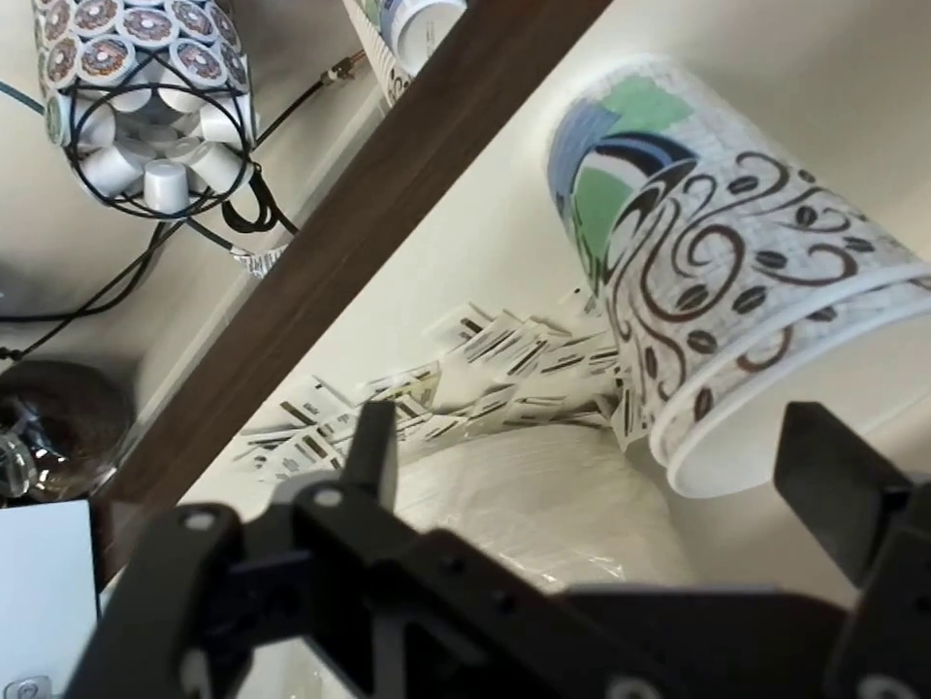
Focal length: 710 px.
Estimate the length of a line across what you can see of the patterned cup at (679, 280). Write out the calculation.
Actual size ≈ 12.7 cm
Edges: (546, 180), (875, 427)
Apparent size = √((875 - 546)² + (427 - 180)²) = 411 px
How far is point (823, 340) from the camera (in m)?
0.16
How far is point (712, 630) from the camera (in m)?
0.09
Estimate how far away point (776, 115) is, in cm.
27.8
